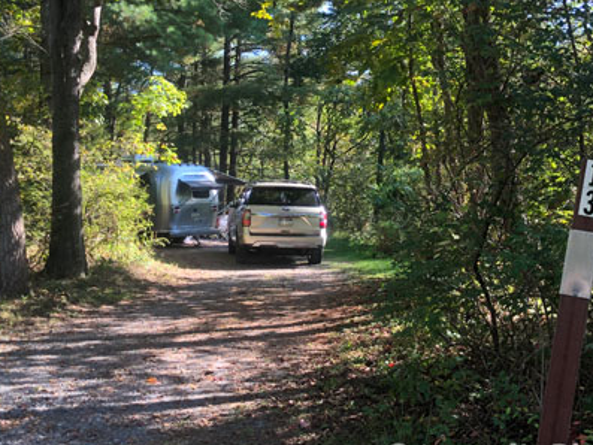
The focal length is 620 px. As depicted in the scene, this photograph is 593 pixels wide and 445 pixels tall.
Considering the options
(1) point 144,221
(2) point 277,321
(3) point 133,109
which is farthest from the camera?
(3) point 133,109

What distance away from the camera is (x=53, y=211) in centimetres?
989

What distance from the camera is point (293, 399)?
213 inches

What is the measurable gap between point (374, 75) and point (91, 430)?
4.87m

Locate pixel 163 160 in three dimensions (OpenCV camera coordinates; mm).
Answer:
(-3963, -1855, 18298)

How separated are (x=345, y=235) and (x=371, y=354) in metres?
16.4

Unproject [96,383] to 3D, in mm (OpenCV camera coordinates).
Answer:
(-1873, 1497, 5846)

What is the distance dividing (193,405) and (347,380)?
1.39m

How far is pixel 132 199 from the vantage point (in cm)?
1259

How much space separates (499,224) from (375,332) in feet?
10.8

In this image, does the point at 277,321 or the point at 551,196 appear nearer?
the point at 551,196

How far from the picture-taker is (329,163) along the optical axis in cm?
3633

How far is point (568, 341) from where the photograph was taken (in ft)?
7.19

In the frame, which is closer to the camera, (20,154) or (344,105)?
(20,154)

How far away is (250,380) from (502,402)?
2799 millimetres

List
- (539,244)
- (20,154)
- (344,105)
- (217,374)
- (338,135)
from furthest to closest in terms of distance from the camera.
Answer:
(338,135), (344,105), (20,154), (217,374), (539,244)

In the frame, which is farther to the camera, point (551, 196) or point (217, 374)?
point (217, 374)

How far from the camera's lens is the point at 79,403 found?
5281 millimetres

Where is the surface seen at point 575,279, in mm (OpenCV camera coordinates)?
(976, 199, 2187)

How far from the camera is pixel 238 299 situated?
10219 millimetres

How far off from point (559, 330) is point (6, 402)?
4.65 meters

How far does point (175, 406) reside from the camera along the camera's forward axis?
5.27 m

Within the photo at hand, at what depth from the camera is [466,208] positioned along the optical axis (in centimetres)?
455
